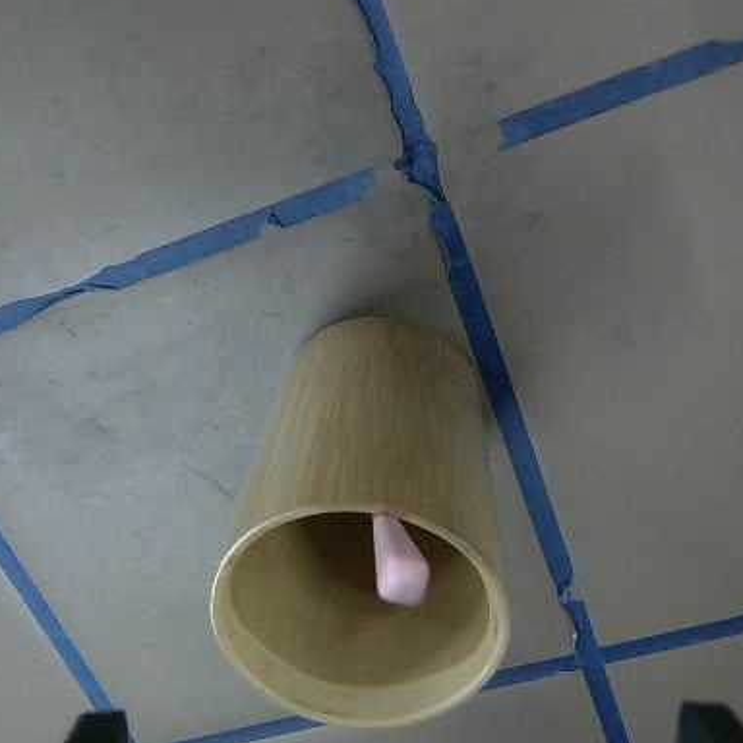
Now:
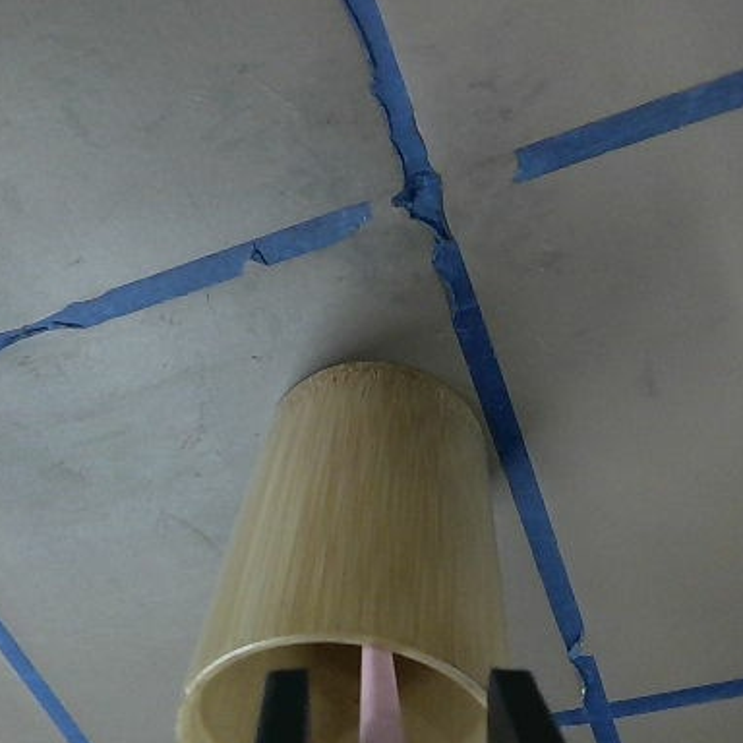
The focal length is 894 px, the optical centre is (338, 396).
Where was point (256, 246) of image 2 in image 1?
[273, 211]
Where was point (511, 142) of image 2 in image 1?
[496, 112]
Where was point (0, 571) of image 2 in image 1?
[33, 528]
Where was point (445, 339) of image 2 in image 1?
[442, 294]
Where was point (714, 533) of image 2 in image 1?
[689, 475]
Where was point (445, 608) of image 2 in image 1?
[445, 494]
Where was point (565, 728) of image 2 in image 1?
[560, 674]
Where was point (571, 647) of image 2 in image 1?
[562, 592]
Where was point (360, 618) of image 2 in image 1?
[372, 491]
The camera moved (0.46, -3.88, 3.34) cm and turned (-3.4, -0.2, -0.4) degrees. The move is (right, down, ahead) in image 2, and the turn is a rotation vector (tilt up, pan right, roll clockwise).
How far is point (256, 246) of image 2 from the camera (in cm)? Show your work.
In image 1: (273, 211)
Lens distortion: small
With the camera's turn undone = (273, 211) rotated by (3.4, 0.2, 0.4) degrees = (277, 155)
Disparity in y = 155 - 246 = -91 px
Pixels from centre = 155 - 396 = -241 px
Depth = (focal length · move down - pixels from centre · move ahead) / disparity = (894 · (-3.88) - (-241) · 3.34) / (-91) = (-3468.72 - (-804.94)) / (-91) = -2663.78 / (-91) = 29.3 cm
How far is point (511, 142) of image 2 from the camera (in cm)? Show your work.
In image 1: (496, 112)
Lens distortion: small
With the camera's turn undone = (496, 112) rotated by (3.4, 0.2, 0.4) degrees = (505, 53)
Disparity in y = 53 - 142 = -89 px
Pixels from centre = 53 - 396 = -343 px
Depth = (focal length · move down - pixels from centre · move ahead) / disparity = (894 · (-3.88) - (-343) · 3.34) / (-89) = (-3468.72 - (-1145.62)) / (-89) = -2323.1 / (-89) = 26.1 cm
